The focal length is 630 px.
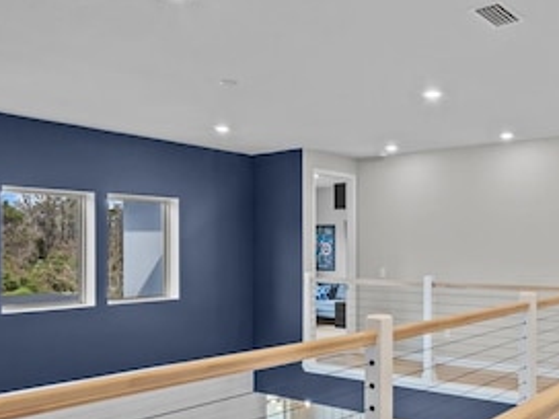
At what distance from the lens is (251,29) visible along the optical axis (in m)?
3.46

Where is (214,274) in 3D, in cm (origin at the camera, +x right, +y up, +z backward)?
(-67, -72, -706)

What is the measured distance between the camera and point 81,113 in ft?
18.4

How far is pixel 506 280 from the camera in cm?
601

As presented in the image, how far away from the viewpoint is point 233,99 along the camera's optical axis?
4957 mm

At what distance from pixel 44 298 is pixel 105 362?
804 millimetres

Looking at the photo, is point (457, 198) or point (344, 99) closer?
point (344, 99)

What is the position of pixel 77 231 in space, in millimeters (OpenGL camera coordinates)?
(-1828, -227, -6266)

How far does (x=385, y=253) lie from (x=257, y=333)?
68.5 inches

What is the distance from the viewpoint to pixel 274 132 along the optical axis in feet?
20.0

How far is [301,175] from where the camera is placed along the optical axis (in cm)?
692

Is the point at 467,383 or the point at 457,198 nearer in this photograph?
the point at 467,383

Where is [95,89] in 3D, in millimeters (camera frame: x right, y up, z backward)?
(-1245, 822, -4800)

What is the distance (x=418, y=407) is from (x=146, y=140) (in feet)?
12.1

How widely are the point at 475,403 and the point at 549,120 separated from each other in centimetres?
245

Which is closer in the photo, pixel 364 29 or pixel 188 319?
pixel 364 29

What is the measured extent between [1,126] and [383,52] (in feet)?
11.3

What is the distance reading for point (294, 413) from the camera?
8.35 m

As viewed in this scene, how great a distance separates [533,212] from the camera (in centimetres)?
588

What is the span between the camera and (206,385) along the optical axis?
6.03 meters

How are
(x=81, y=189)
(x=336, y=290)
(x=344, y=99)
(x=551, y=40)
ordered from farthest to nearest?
(x=336, y=290), (x=81, y=189), (x=344, y=99), (x=551, y=40)

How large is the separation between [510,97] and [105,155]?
12.3 ft

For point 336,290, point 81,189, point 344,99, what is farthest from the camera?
point 336,290
